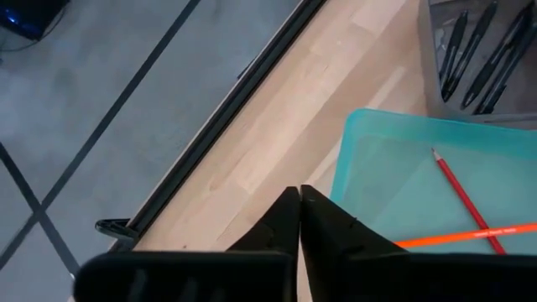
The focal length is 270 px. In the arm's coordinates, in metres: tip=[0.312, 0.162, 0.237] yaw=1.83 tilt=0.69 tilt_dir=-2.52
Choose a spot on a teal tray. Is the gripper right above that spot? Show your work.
Teal tray: pixel (392, 190)
Where the gripper would land: (337, 224)
Error right in the image ≈ 0.068 m
Error up in the image ≈ 0.038 m
Image right, in the arm's axes = (cos(yaw), sin(yaw)) = (cos(1.83), sin(1.83)) = (-0.256, 0.967)
Image up, in the arm's axes = (-sin(yaw), cos(yaw)) = (-0.967, -0.256)
Move = error right · image right + error up · image up = 0.068 · (-0.256, 0.967) + 0.038 · (-0.967, -0.256) = (-0.054, 0.056) m
New position = tip + move = (0.312, 0.162) + (-0.054, 0.056) = (0.258, 0.218) m
Length of the move = √((-0.054)² + 0.056²) = 0.078 m
Lined up (within 0.02 m)? 0.078 ≥ 0.02, so no
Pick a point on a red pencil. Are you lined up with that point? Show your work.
Red pencil: pixel (483, 226)
Where the gripper would land: (337, 224)
Error right in the image ≈ 0.155 m
Error up in the image ≈ -0.006 m
Image right, in the arm's axes = (cos(yaw), sin(yaw)) = (cos(1.83), sin(1.83)) = (-0.256, 0.967)
Image up, in the arm's axes = (-sin(yaw), cos(yaw)) = (-0.967, -0.256)
Move = error right · image right + error up · image up = 0.155 · (-0.256, 0.967) + (-0.006) · (-0.967, -0.256) = (-0.034, 0.151) m
New position = tip + move = (0.312, 0.162) + (-0.034, 0.151) = (0.278, 0.313) m
Length of the move = √((-0.034)² + 0.151²) = 0.155 m
Lined up (within 0.02 m)? 0.155 ≥ 0.02, so no
